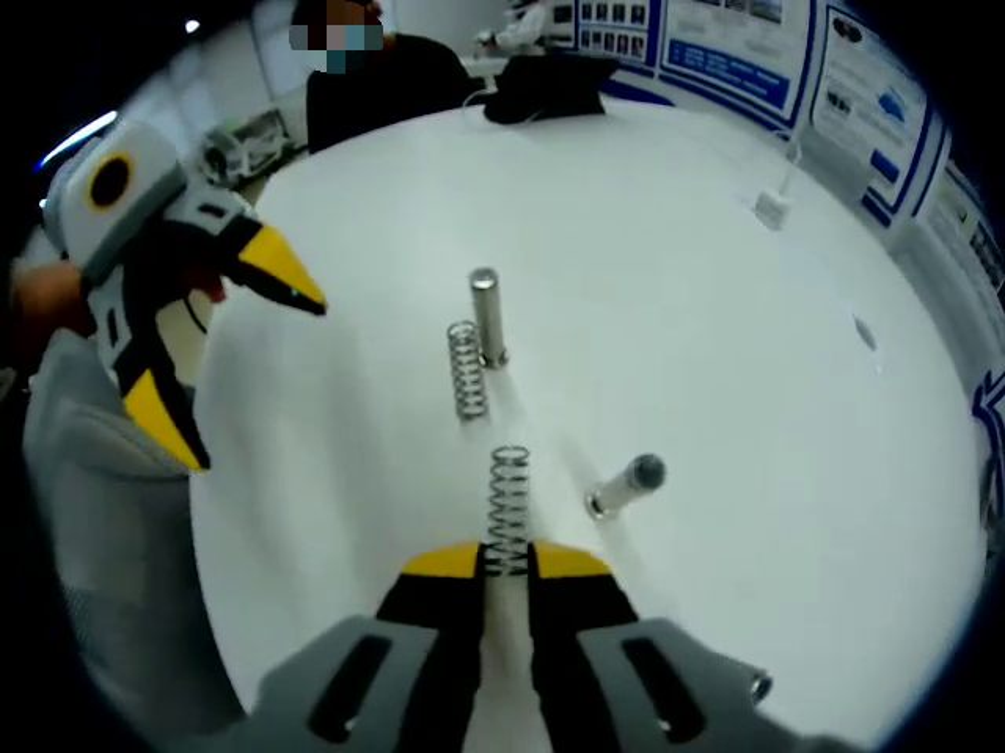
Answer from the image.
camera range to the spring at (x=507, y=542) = 13.0cm
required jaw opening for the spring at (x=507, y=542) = 1.6cm
